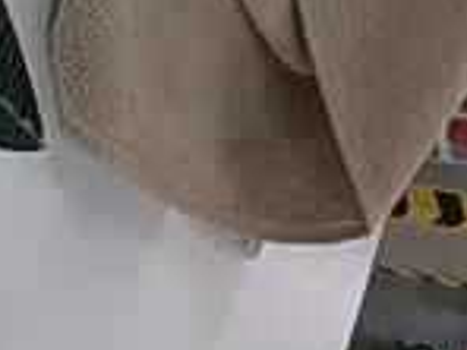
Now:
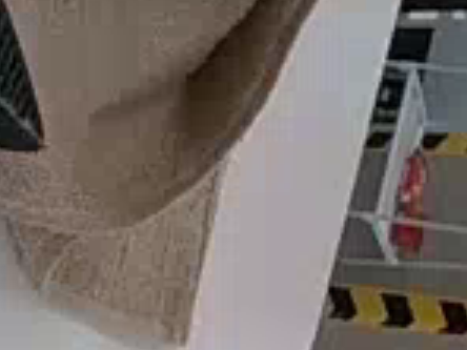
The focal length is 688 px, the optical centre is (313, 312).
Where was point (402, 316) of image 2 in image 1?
[453, 215]
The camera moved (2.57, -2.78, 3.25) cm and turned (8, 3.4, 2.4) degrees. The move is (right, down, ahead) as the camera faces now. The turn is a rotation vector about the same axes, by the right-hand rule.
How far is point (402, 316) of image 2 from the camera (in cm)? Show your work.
Same point in image 1: (453, 215)
Lens distortion: small
Without the rotation = (453, 215) rotated by (-8, -3.4, -2.4) degrees = (408, 307)
Parallax in y = 307 - 316 = -9 px, too small to triangulate
Estimated depth: about 224.9 cm
